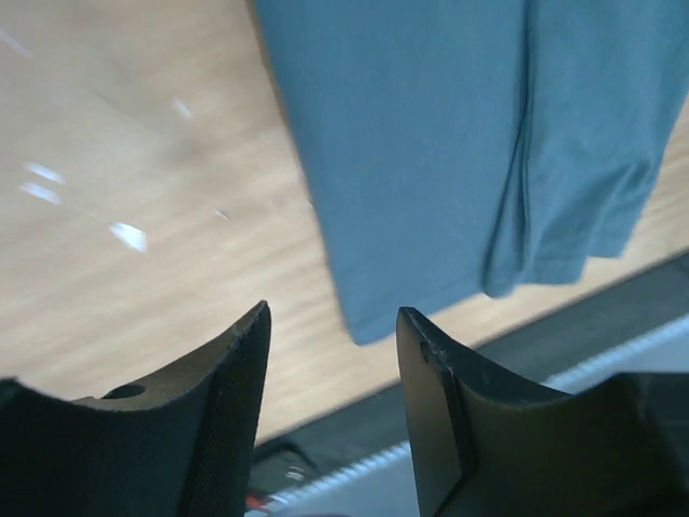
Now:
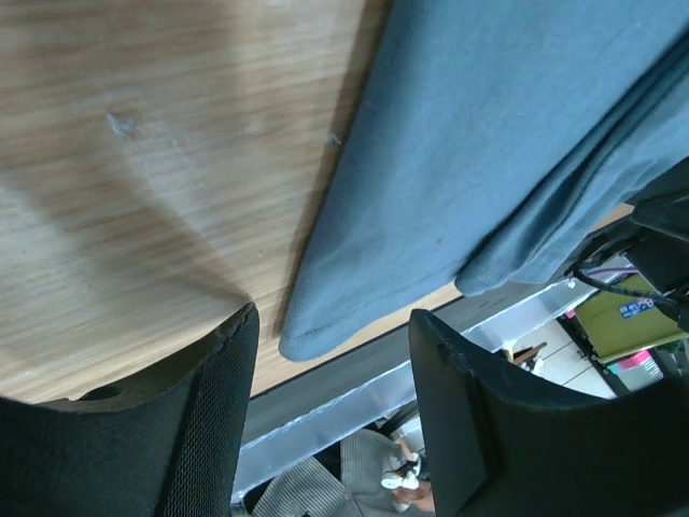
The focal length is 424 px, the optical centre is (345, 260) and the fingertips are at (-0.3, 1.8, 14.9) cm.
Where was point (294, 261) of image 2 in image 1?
[328, 271]
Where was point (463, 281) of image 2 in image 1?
[487, 287]
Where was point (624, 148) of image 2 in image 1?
[532, 165]
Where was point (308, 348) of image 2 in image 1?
[364, 333]
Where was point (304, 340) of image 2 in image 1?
[357, 328]
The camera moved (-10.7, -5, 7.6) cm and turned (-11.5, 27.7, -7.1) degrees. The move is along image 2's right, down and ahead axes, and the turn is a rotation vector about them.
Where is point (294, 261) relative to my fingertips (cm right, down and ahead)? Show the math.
Same point in image 1: (328, 271)
Lens distortion: small
With the camera's turn undone = (328, 271) rotated by (11.5, -27.7, 7.1) degrees = (102, 161)
Disparity in x = 102 - 294 = -192 px
Pixels from centre = 102 - 345 = -243 px
Depth = (focal length * move right - pixels from centre * move ahead) / disparity = (424 * (-10.7) - (-243) * 7.6) / (-192) = (-4536.8 - (-1846.8)) / (-192) = -2690 / (-192) = 14.0 cm
Right of the camera = (x - centre x) * depth / focal length = (294 - 345) * 14.0 / 424 = -1.7 cm
Down from the camera = (y - centre y) * depth / focal length = (261 - 260) * 14.0 / 424 = 0.0 cm
From the fingertips = (right, down, depth) - fingertips = (-1.7, 0.0, 14.0) - (-0.3, 1.8, 14.9) = (-1.4, -1.8, -0.9) cm
If I closed now, would that point be between the fingertips? no
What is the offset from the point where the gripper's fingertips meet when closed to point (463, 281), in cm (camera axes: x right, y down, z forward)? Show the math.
Same point in image 1: (487, 287)
Lens distortion: small
With the camera's turn undone = (487, 287) rotated by (11.5, -27.7, 7.1) degrees = (278, 205)
Disparity in x = 278 - 463 = -185 px
Pixels from centre = 278 - 345 = -67 px
Depth = (focal length * move right - pixels from centre * move ahead) / disparity = (424 * (-10.7) - (-67) * 7.6) / (-185) = (-4536.8 - (-509.2)) / (-185) = -4027.6 / (-185) = 21.8 cm
Right of the camera = (x - centre x) * depth / focal length = (463 - 345) * 21.8 / 424 = 6.1 cm
Down from the camera = (y - centre y) * depth / focal length = (281 - 260) * 21.8 / 424 = 1.1 cm
From the fingertips = (right, down, depth) - fingertips = (6.1, 1.1, 21.8) - (-0.3, 1.8, 14.9) = (6.4, -0.7, 6.9) cm
If I closed now, would that point be between the fingertips? no
